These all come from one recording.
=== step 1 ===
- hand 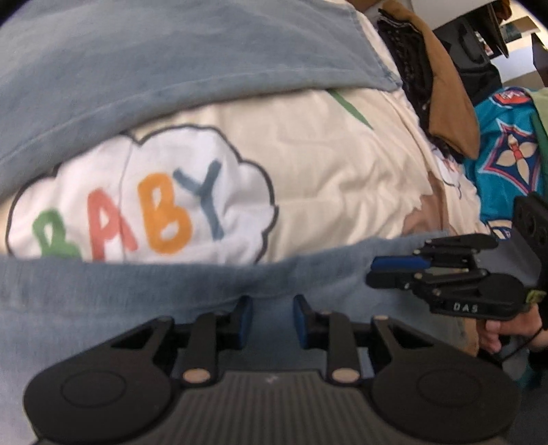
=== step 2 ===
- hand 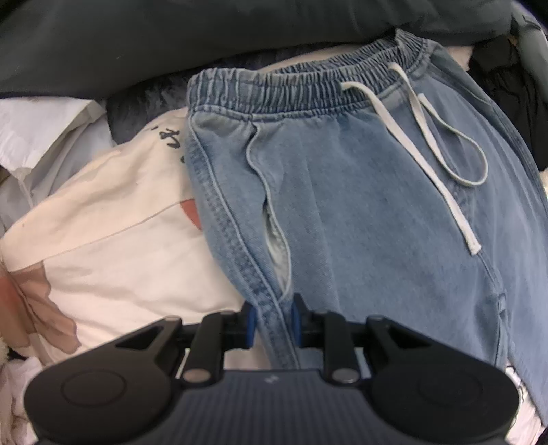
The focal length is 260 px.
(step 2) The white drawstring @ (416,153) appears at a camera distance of 22 cm.
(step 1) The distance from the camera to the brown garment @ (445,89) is 30 cm.
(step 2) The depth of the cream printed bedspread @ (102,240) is 17 cm.
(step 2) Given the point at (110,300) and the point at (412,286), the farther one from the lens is the point at (412,286).
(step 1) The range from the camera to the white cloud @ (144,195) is 13 cm.
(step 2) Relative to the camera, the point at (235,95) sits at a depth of 19 cm.
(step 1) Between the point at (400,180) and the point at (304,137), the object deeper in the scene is the point at (400,180).
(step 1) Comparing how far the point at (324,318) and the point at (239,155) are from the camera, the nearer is the point at (324,318).
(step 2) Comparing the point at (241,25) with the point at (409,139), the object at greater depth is the point at (409,139).
